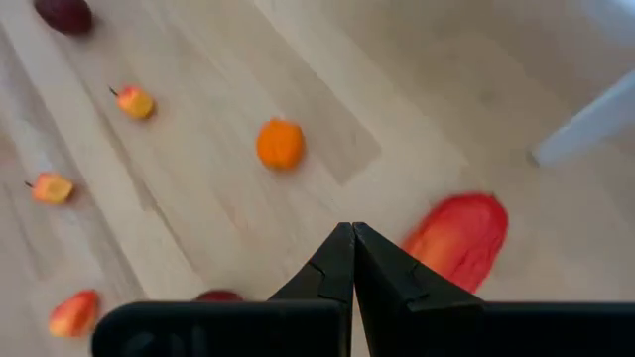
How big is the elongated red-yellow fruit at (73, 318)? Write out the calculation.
True size ≈ 3.1 cm
Endpoints: (73, 296), (73, 336)
Size in pixels = 336 - 296 = 40 px
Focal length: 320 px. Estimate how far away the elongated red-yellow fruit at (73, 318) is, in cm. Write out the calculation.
Depth = focal length · true size / size in pixels = 320 · 3.1 / 40 = 24.8 cm
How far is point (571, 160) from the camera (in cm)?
25.3
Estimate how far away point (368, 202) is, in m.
0.266
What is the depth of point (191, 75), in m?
0.316
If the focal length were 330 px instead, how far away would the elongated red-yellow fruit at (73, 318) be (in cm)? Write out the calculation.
Depth = focal length · true size / size in pixels = 330 · 3.1 / 40 = 25.6 cm
